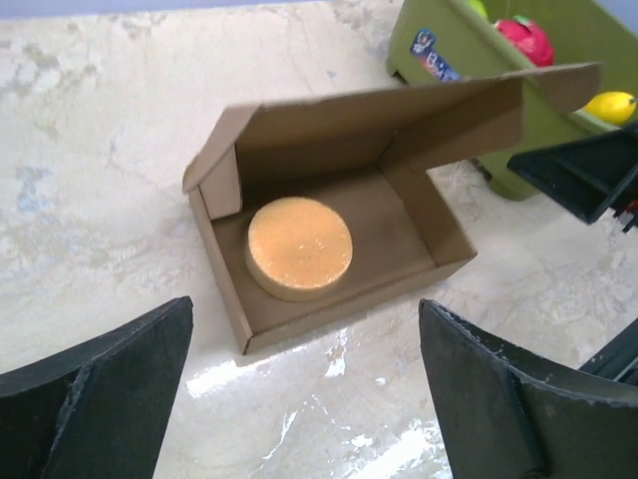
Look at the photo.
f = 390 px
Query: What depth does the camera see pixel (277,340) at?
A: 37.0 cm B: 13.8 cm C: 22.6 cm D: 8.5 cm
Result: A
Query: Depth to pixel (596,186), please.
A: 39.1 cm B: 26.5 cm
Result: B
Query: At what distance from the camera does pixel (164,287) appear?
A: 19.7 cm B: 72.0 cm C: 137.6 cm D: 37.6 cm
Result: D
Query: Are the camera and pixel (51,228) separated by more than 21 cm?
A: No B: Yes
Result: B
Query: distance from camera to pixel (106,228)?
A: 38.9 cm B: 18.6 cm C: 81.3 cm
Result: A
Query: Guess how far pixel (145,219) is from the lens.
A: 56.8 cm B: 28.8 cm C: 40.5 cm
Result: C
